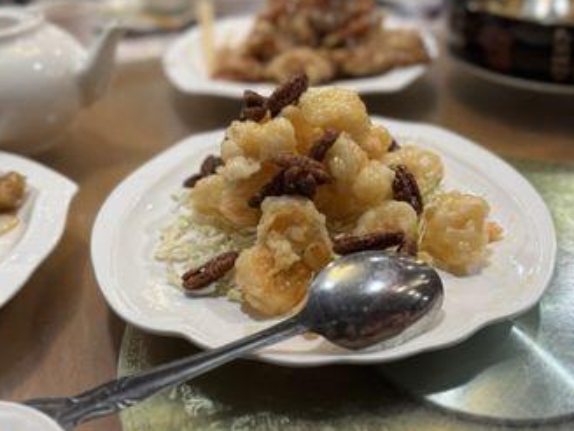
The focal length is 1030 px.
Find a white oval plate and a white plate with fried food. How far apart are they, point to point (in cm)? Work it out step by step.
White oval plate: at (231, 323), depth ≈ 59.8 cm
White plate with fried food: at (319, 225), depth ≈ 61.8 cm
Gap across the image ≈ 7.7 cm
Depth gap = 61.8 - 59.8 = 2.0 cm
Total distance = sqrt(gap across the image^2 + depth gap^2) = sqrt(7.7^2 + 2.0^2) = 8.0 cm
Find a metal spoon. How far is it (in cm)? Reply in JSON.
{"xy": [328, 312], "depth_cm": 57.1}
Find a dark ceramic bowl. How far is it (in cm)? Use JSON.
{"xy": [550, 39], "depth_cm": 85.8}
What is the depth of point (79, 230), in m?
0.762
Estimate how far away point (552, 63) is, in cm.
87.0
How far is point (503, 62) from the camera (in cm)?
89.7
